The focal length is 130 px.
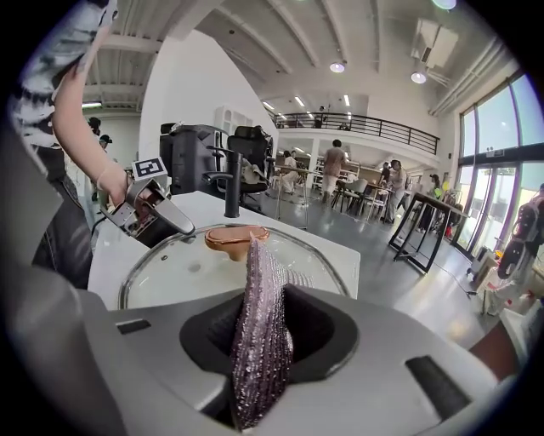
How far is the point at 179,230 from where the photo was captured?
187mm

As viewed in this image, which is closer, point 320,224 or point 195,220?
point 195,220

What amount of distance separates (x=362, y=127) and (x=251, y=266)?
6604mm

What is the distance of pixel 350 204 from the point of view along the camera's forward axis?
9.755 ft

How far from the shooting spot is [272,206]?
211.9 centimetres

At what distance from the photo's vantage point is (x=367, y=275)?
88.0 centimetres

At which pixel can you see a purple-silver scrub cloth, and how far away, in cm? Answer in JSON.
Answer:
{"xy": [254, 289], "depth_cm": 7.7}

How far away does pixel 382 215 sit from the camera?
8.350 ft

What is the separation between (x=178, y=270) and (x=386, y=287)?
50.03 inches

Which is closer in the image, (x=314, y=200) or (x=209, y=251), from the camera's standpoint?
(x=209, y=251)

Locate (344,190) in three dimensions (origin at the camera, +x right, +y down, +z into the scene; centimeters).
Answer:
(143.9, -62.9, 239.2)

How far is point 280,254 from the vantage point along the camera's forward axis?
0.774 feet

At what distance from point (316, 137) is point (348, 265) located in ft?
19.290

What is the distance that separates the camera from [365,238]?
1521 millimetres

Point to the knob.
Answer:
[237,236]

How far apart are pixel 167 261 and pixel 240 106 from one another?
3656 millimetres

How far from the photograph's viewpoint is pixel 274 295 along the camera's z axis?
8.4 cm

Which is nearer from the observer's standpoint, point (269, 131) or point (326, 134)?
point (269, 131)

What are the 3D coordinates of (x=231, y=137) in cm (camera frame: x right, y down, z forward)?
(-53.9, -105.5, 140.6)
